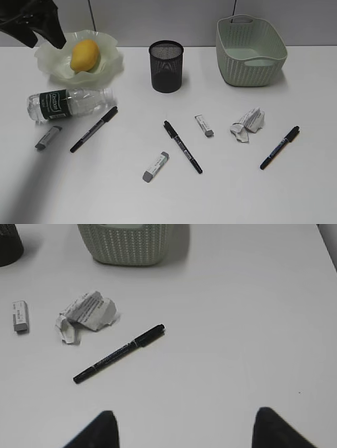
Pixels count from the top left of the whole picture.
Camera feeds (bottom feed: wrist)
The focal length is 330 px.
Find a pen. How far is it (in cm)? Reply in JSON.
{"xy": [119, 354], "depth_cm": 42.2}
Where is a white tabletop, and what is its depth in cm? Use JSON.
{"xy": [257, 338], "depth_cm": 45.9}
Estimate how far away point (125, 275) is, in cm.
52.8
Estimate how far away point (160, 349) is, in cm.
43.8
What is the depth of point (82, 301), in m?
0.428
